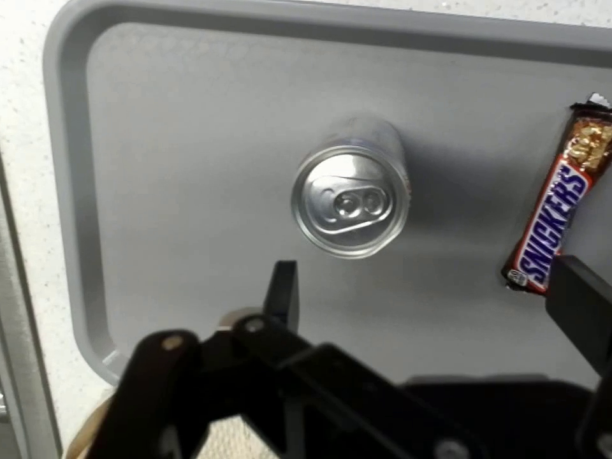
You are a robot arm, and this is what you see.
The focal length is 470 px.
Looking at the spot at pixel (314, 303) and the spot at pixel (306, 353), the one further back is the spot at pixel (314, 303).
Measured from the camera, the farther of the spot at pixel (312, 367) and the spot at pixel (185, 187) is the spot at pixel (185, 187).
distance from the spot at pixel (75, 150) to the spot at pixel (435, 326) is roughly 11.2 inches
